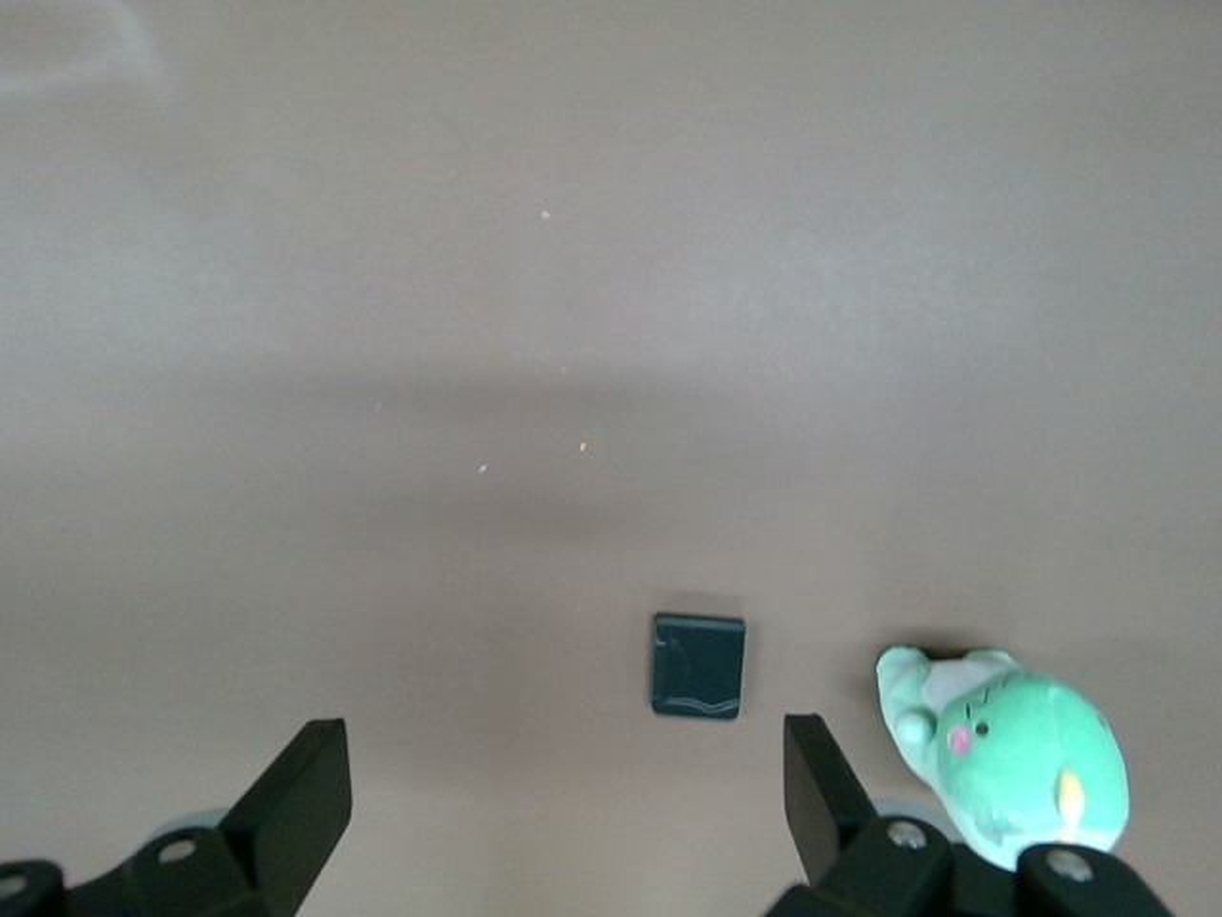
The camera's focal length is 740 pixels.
Query: Pushing the green plush dinosaur toy near (1011, 751) in a straight line until it touches the small glossy black rounded-corner phone near (697, 665): which way does the green plush dinosaur toy near (1011, 751) travel in the camera's view, left or right?
Result: left
Query: Is the green plush dinosaur toy near (1011, 751)'s pixel column index in the image lower than the small glossy black rounded-corner phone near (697, 665)'s?
Result: no
